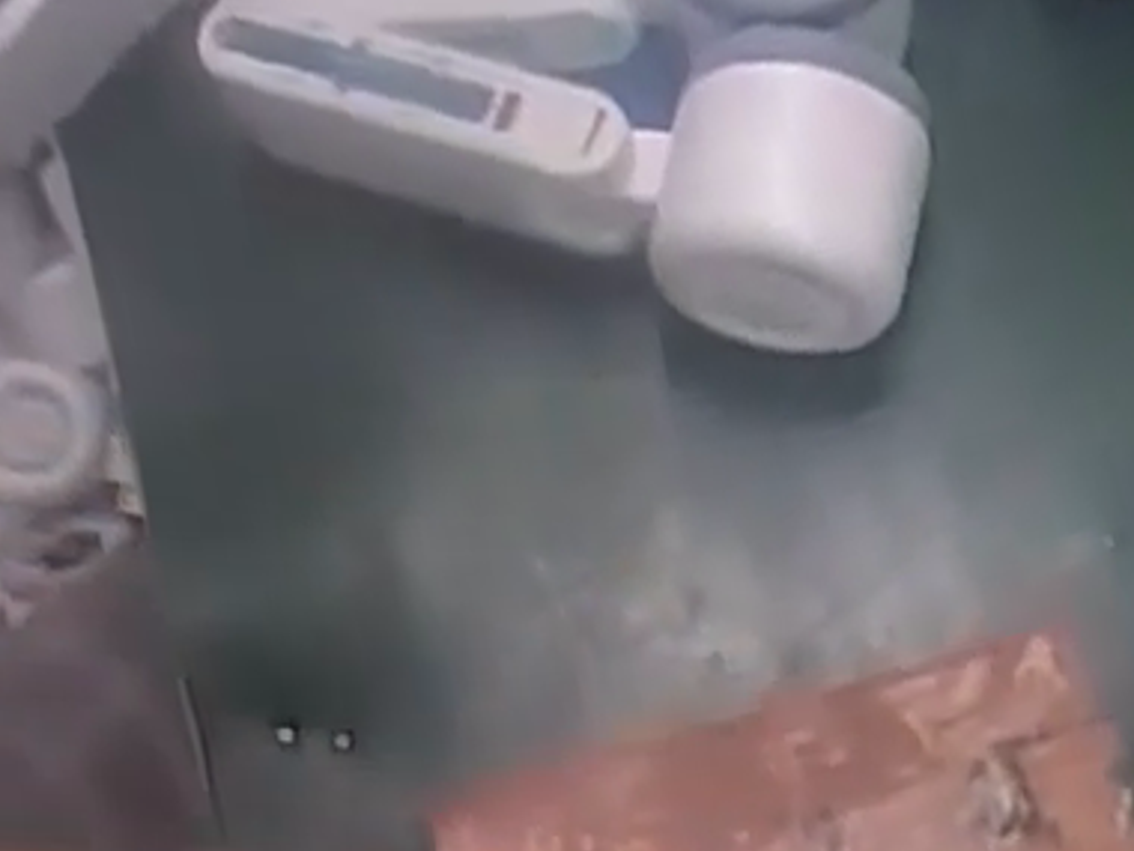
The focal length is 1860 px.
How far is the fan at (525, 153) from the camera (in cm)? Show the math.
Edge pixels: (220, 94), (929, 140)
True size: about 16.1 cm
Size in the image = sqrt((929 - 220)^2 + (140 - 94)^2) = 710 px
Distance from the camera = focal length * true size / size in the image = 1860 * 16.1 / 710 = 42.2 cm
